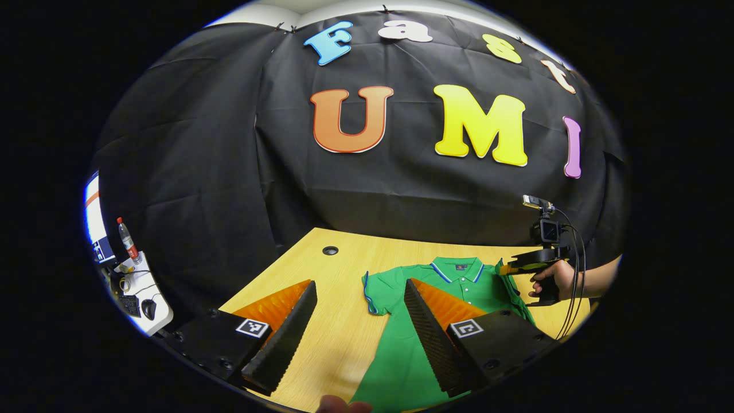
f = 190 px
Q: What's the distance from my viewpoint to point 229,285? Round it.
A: ~27 centimeters.
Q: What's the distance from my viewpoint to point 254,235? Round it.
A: ~32 centimeters.
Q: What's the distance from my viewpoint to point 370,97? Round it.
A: ~25 centimeters.
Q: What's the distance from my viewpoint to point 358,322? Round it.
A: ~15 centimeters.
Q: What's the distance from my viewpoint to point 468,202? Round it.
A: ~26 centimeters.
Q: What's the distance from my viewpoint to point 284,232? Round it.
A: ~36 centimeters.
